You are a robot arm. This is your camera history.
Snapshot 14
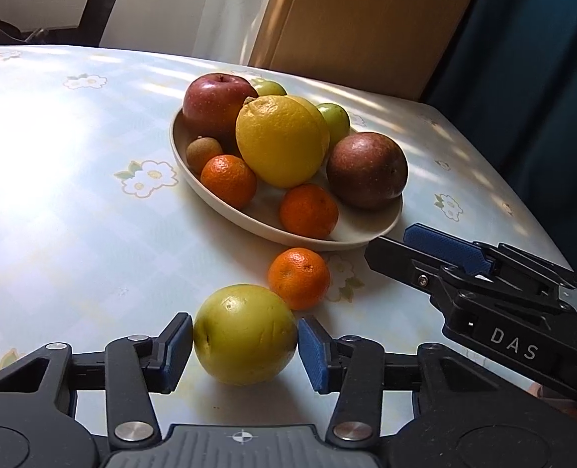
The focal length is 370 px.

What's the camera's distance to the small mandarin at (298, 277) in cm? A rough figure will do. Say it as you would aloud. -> twenty centimetres
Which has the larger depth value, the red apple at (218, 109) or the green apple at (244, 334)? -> the red apple
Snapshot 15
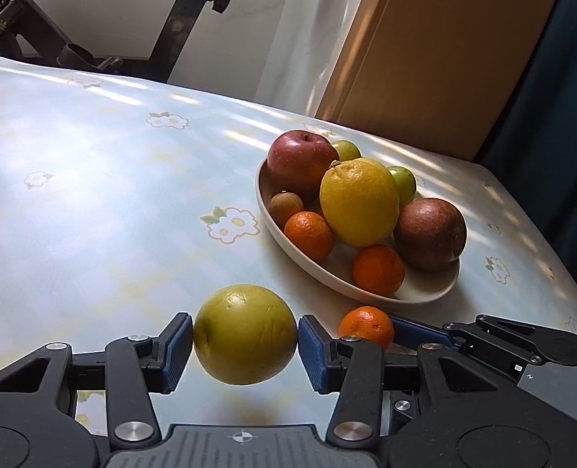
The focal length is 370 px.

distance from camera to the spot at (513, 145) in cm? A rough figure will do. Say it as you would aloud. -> sixty-two centimetres
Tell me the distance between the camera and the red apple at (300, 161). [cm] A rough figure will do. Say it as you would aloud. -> twenty-eight centimetres
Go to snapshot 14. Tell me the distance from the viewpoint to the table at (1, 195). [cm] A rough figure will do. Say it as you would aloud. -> nineteen centimetres
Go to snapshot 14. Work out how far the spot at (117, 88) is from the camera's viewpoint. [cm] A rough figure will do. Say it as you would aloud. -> thirty-two centimetres
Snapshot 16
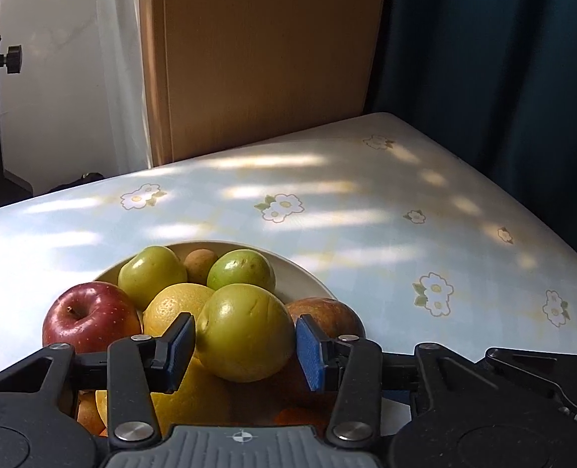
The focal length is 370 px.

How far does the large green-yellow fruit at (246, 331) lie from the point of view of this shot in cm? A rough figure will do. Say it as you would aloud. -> fourteen centimetres
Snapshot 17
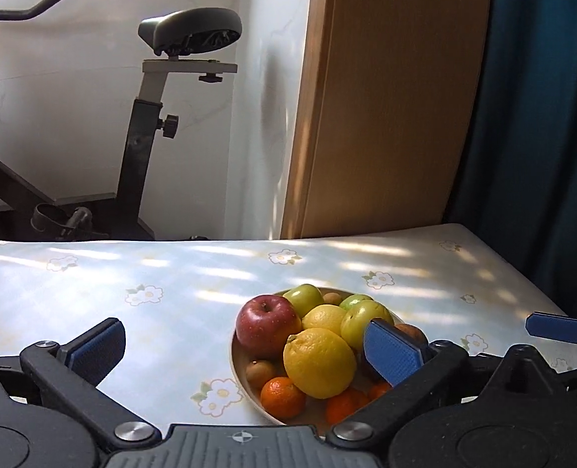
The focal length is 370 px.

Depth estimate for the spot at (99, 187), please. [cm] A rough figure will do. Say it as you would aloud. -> one hundred three centimetres
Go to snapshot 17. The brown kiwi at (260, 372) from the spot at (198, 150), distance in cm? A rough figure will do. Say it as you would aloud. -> ninety centimetres
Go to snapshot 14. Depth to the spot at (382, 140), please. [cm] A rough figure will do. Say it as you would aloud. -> twenty-seven centimetres
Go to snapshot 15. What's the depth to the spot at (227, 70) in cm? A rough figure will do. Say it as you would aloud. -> one hundred four centimetres
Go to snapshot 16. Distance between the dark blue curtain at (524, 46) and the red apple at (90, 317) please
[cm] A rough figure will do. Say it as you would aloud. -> fifty-six centimetres
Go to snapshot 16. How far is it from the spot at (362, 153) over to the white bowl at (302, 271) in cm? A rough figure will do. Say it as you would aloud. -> twenty-four centimetres
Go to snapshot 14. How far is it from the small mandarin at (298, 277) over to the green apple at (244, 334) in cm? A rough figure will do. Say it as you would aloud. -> seven centimetres
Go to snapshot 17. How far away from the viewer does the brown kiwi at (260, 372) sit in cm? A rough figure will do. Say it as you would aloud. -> thirty-one centimetres
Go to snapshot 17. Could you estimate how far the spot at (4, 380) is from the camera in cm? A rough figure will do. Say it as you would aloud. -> seven centimetres
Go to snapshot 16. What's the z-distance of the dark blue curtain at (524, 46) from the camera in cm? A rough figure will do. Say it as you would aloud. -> thirty-eight centimetres
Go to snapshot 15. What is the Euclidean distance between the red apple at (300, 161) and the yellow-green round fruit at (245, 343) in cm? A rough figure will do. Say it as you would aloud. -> eighteen centimetres
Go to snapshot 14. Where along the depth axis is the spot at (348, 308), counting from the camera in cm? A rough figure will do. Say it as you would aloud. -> twenty-four centimetres
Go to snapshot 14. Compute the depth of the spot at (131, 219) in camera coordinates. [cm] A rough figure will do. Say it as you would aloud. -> twenty-two centimetres
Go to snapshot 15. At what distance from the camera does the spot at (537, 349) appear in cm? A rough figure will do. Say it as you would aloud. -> seventeen centimetres
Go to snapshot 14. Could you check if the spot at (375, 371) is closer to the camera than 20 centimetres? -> yep
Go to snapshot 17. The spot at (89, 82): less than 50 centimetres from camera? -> nope
